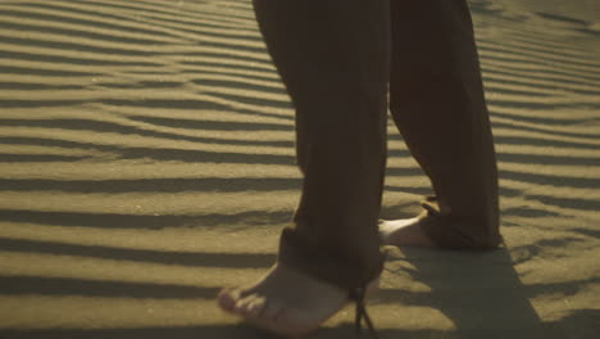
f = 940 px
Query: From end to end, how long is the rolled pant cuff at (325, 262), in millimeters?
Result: 140 millimeters
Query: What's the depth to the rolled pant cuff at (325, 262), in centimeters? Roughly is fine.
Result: 133 centimeters
